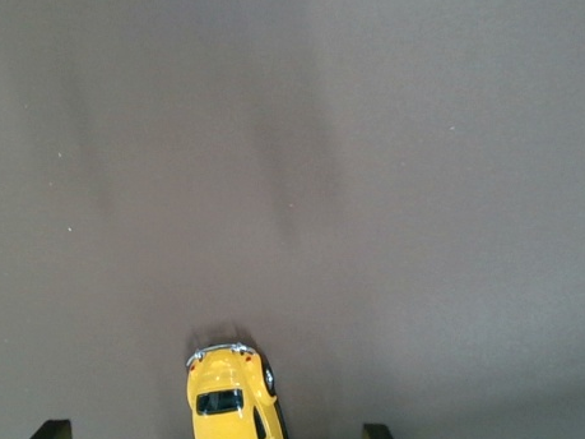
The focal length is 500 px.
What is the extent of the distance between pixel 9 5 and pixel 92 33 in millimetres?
51

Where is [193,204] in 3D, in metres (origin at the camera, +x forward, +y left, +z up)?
(0.264, 0.054, 0.008)

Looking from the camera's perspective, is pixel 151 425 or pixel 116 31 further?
pixel 151 425

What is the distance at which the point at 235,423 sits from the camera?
0.245 m

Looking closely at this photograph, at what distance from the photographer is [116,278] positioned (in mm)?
276

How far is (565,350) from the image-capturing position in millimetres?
248

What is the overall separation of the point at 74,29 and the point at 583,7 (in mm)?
241

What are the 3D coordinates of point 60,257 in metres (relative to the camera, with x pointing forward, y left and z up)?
(0.279, 0.136, -0.022)

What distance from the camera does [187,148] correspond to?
25.9 cm

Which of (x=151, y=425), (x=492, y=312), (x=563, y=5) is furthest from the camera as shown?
(x=151, y=425)

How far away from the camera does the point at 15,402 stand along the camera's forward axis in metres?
0.299

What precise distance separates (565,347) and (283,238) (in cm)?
14.9

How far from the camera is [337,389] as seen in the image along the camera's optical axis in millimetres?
268

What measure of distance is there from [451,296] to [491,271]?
0.022m

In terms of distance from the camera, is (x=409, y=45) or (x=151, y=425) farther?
(x=151, y=425)

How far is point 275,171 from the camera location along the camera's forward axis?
255 mm

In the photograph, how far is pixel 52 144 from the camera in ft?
0.885

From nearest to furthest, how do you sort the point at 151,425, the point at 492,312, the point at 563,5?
the point at 563,5, the point at 492,312, the point at 151,425

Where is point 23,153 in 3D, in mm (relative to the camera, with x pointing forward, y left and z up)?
(273, 154, 38)

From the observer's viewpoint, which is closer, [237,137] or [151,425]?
[237,137]

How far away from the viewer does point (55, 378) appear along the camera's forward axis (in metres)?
0.292

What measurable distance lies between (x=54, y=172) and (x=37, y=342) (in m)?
0.107

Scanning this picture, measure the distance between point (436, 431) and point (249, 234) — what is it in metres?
0.146
